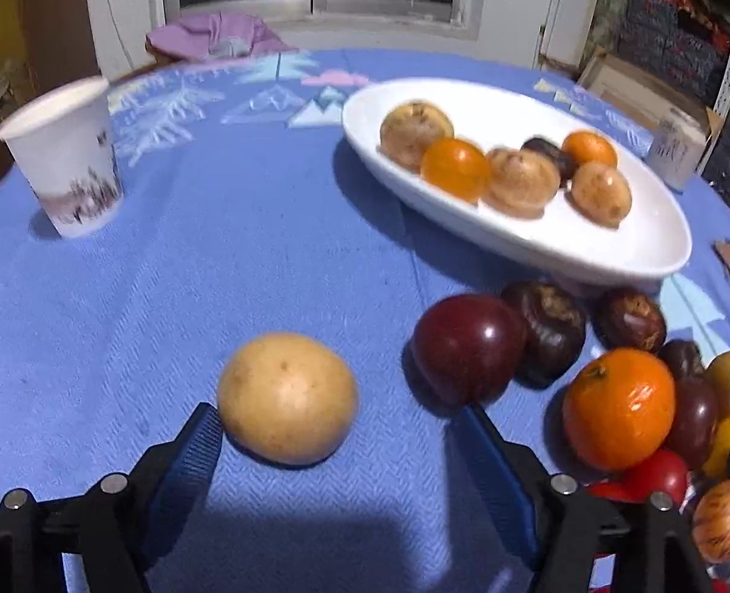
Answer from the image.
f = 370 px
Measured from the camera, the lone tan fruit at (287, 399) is 0.10 metres away.
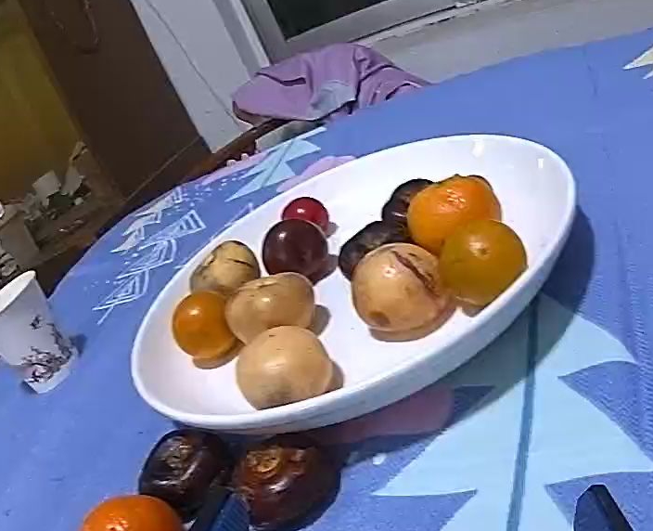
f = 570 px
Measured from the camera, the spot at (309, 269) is 0.33 metres away.
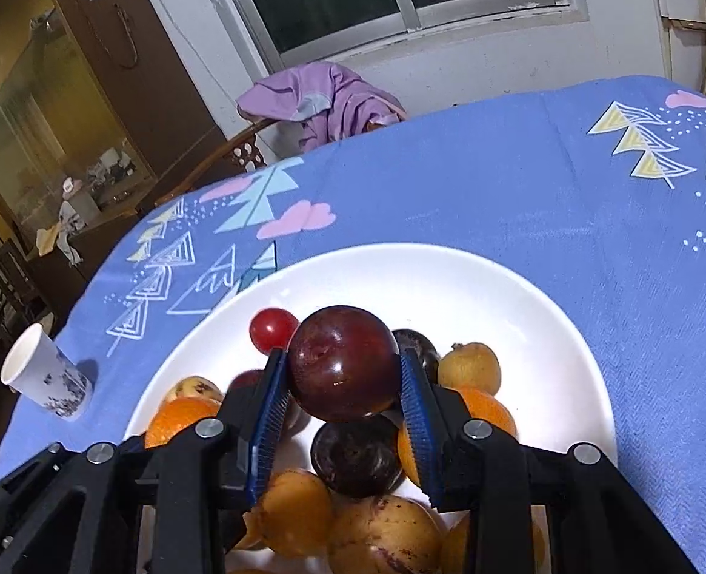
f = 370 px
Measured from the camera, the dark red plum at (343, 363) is 0.11 metres away.
